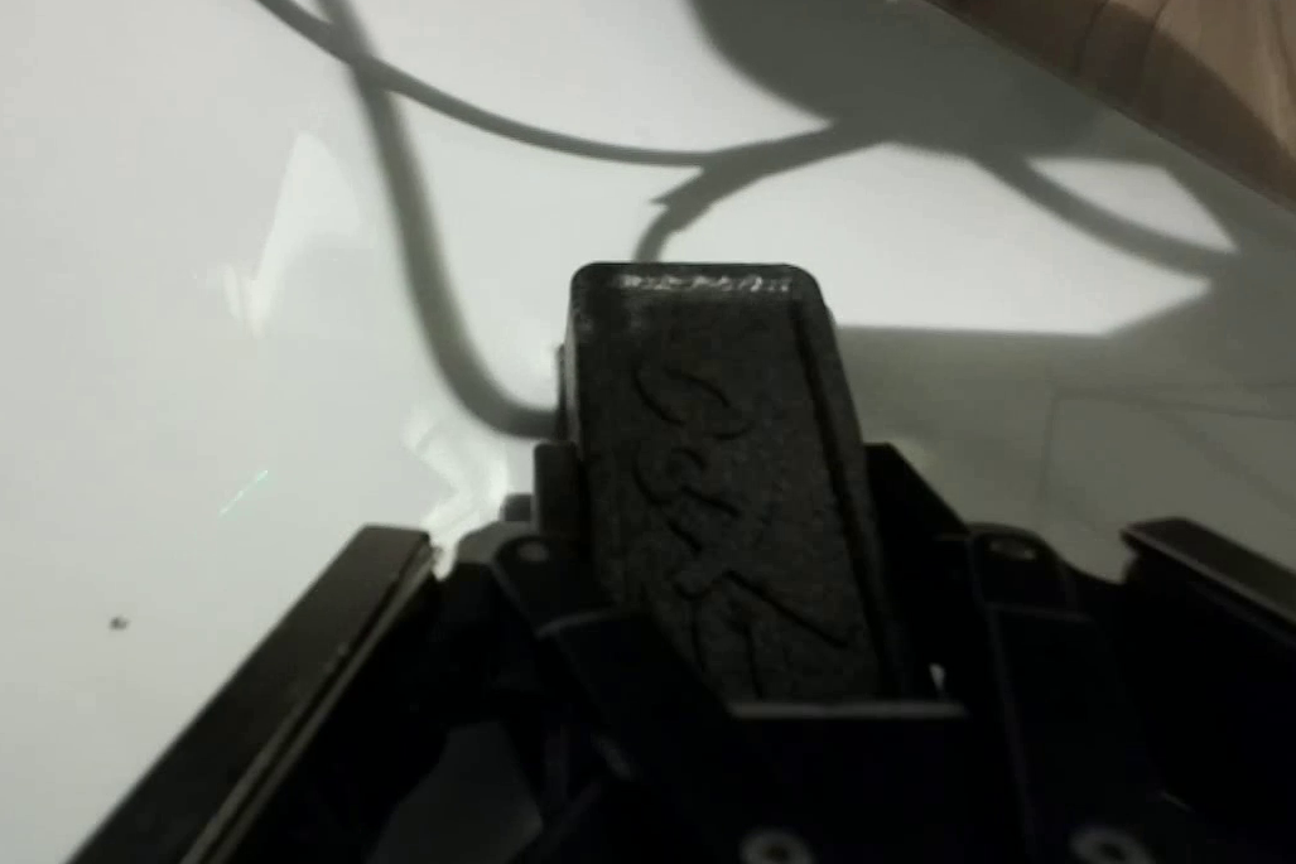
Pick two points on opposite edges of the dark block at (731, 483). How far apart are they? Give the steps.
True span: about 4.6 cm
Opposite edges: (583, 515), (864, 456)
Span in pixels = sqrt((864 - 583)^2 + (515 - 456)^2) = 287 px
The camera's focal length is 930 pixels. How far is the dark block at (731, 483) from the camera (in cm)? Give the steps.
Distance = focal length * true span / span in pixels = 930 * 4.6 / 287 = 14.9 cm
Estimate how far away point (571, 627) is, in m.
0.10
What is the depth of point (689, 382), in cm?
15.6
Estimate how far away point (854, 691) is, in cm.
12.5
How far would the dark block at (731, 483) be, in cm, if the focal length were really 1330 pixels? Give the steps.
Distance = focal length * true span / span in pixels = 1330 * 4.6 / 287 = 21.3 cm
